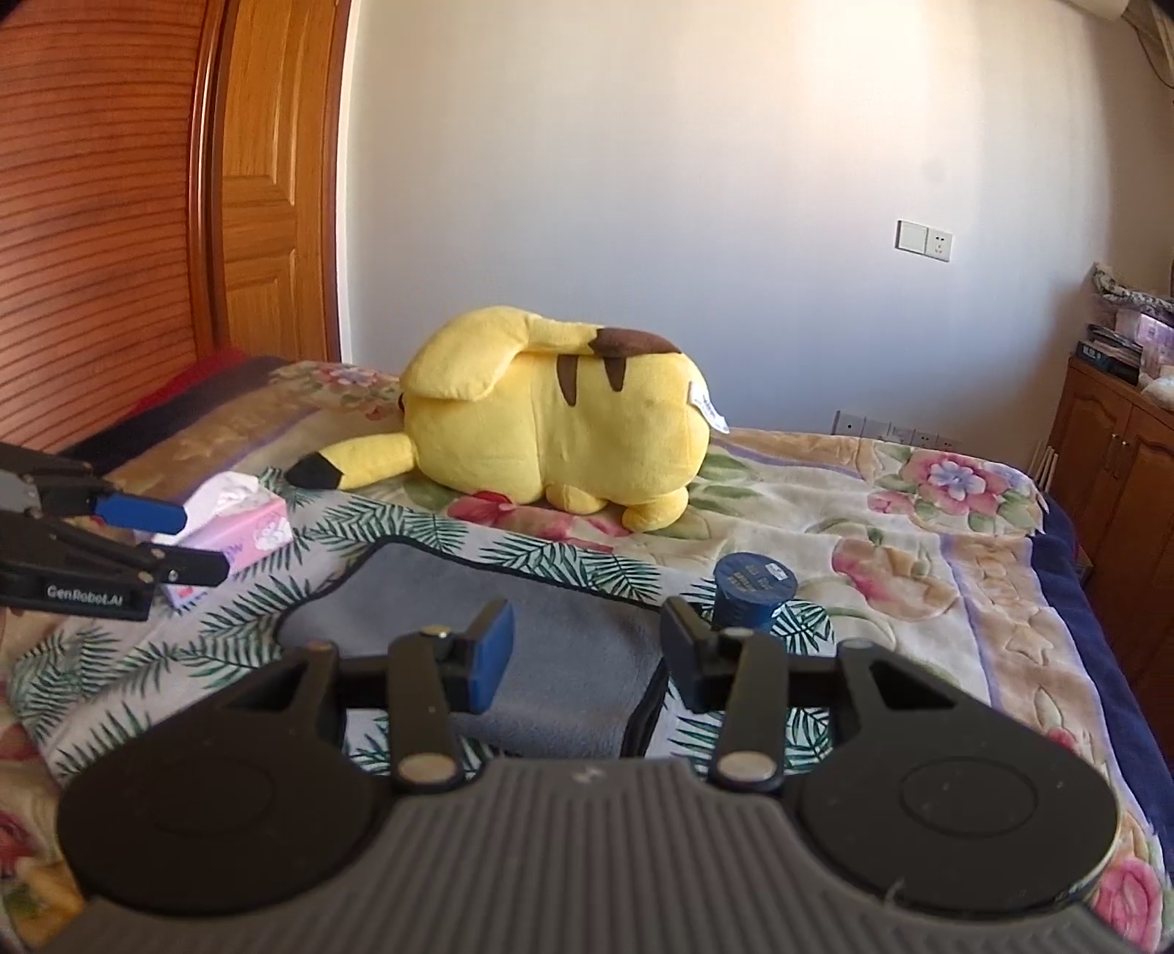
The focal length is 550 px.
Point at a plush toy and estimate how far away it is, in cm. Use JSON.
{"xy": [519, 405], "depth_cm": 62.4}
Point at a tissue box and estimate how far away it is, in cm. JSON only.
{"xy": [250, 528], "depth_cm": 45.2}
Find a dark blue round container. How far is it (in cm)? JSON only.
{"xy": [756, 584], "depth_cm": 41.0}
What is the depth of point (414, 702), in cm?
7.0
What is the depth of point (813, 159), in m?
1.22
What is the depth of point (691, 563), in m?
0.57
